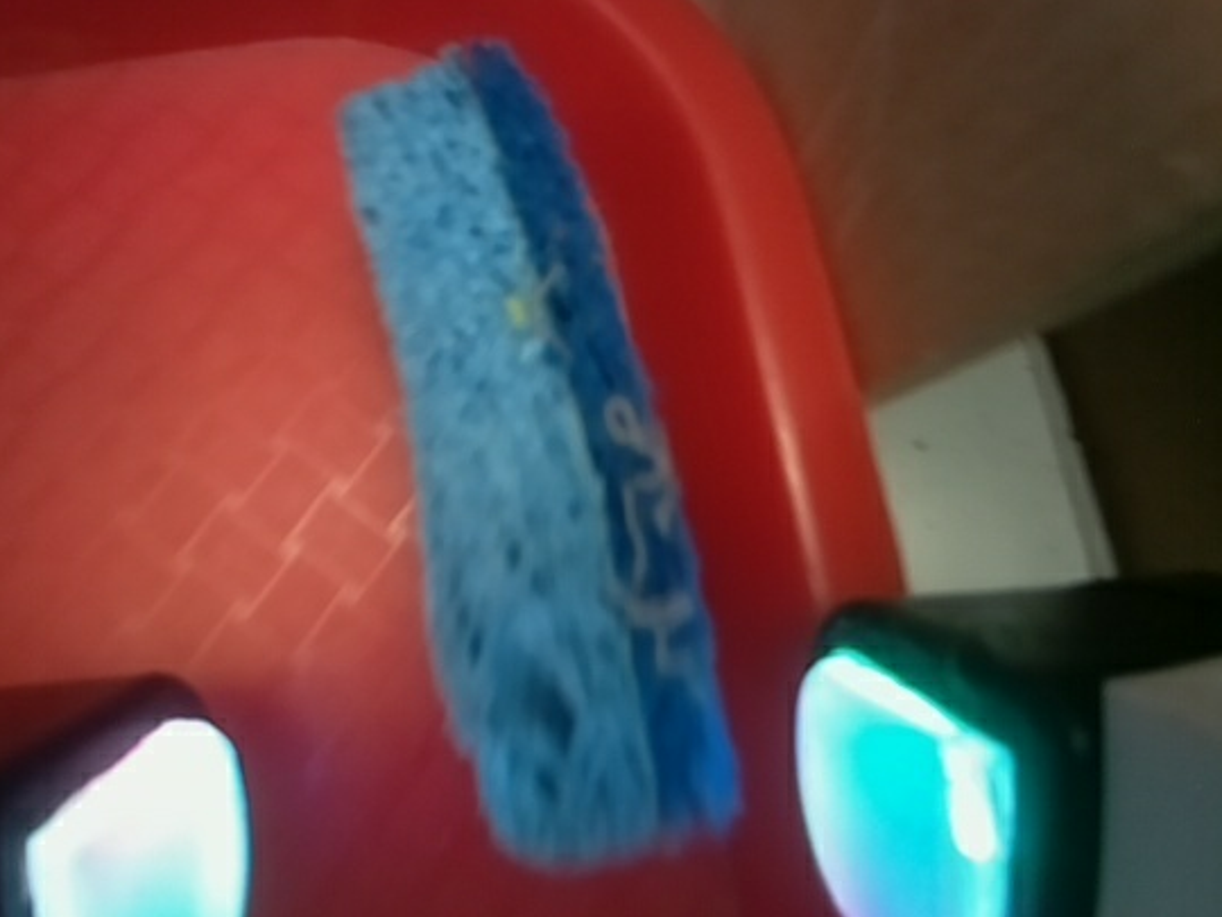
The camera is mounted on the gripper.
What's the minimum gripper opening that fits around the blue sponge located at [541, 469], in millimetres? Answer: I'd estimate 19 millimetres.
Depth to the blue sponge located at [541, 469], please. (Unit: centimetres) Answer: That's 5.8 centimetres.
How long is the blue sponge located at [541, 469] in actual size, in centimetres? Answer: That's around 6.7 centimetres.
